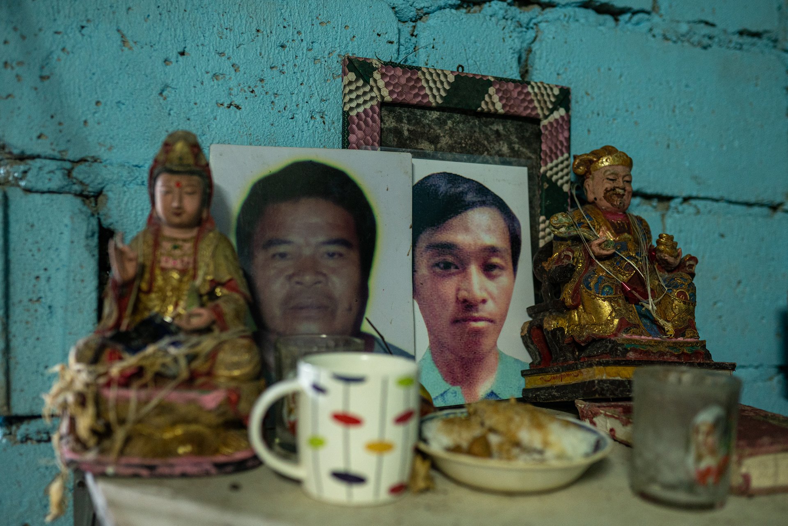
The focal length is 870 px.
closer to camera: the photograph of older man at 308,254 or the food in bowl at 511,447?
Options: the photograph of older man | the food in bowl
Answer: the food in bowl
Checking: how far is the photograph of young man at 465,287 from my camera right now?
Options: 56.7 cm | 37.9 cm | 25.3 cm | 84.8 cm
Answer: 84.8 cm
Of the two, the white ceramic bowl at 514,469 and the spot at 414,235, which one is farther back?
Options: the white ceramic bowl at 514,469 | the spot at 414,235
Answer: the spot at 414,235
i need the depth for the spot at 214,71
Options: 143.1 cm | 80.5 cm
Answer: 80.5 cm
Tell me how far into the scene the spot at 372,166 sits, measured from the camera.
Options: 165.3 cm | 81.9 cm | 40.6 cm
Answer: 81.9 cm
